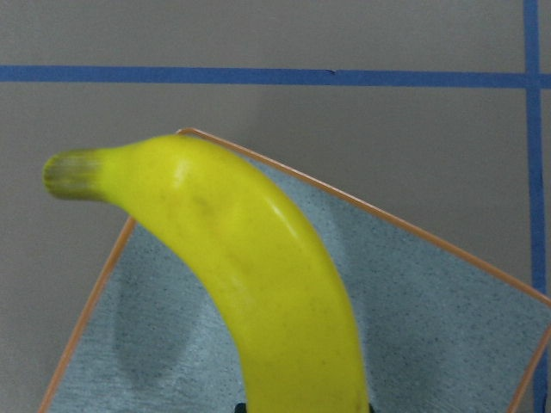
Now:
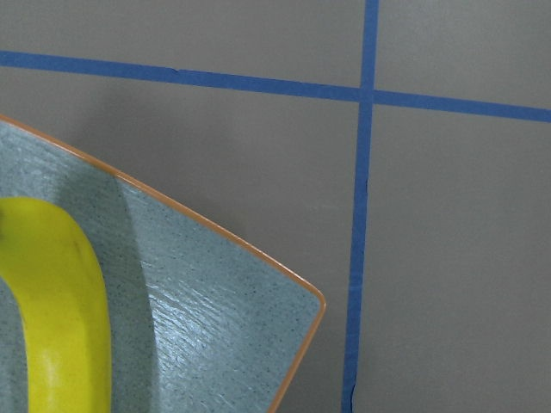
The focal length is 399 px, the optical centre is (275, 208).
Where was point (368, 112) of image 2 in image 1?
[536, 98]
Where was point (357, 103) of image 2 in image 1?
[524, 90]
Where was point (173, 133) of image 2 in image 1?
[334, 139]
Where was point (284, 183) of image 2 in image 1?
[454, 182]
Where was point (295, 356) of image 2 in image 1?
[523, 372]
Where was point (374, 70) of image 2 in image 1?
[539, 53]
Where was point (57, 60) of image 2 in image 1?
[212, 73]
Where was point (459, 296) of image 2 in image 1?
out of view
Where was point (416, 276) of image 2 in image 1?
out of view
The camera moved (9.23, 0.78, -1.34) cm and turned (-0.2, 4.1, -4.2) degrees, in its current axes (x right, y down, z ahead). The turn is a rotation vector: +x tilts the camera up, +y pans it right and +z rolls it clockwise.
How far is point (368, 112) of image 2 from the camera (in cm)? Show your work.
Same point in image 1: (536, 98)
Lens distortion: small
Corrected for the turn = (536, 98) rotated by (0.2, -4.1, 4.2) degrees = (504, 119)
Shift in x = 504 - 368 = 136 px
Pixels from centre = 504 - 275 = 229 px
Depth = (focal length * move right - pixels from centre * move ahead) / shift = (399 * 9.23 - 229 * (-1.34)) / 136 = (3682.77 - (-306.86)) / 136 = 3989.63 / 136 = 29.3 cm
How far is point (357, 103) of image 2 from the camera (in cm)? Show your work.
Same point in image 1: (524, 90)
Lens distortion: small
Corrected for the turn = (524, 90) rotated by (0.2, -4.1, 4.2) degrees = (494, 110)
Shift in x = 494 - 357 = 137 px
Pixels from centre = 494 - 275 = 219 px
Depth = (focal length * move right - pixels from centre * move ahead) / shift = (399 * 9.23 - 219 * (-1.34)) / 137 = (3682.77 - (-293.46)) / 137 = 3976.23 / 137 = 29.0 cm
